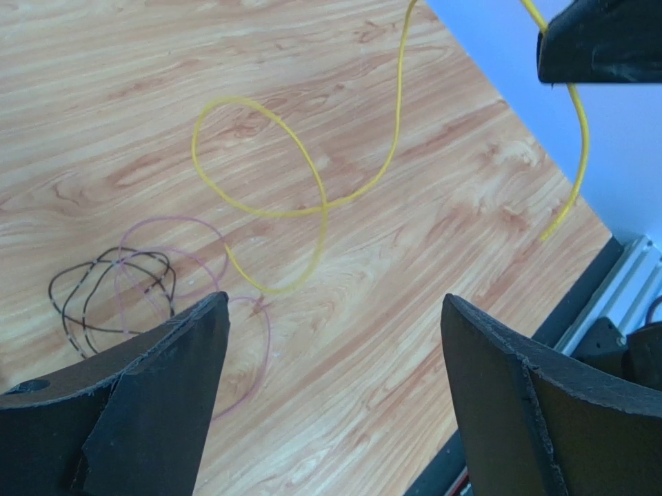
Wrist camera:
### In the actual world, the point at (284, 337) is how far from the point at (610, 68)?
Roughly 0.323 m.

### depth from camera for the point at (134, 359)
Roughly 0.090 m.

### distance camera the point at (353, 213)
Roughly 0.470 m.

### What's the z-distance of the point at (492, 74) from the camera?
Roughly 0.682 m.

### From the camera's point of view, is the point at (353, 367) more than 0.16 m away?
Yes.

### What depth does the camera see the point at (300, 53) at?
Roughly 0.531 m.

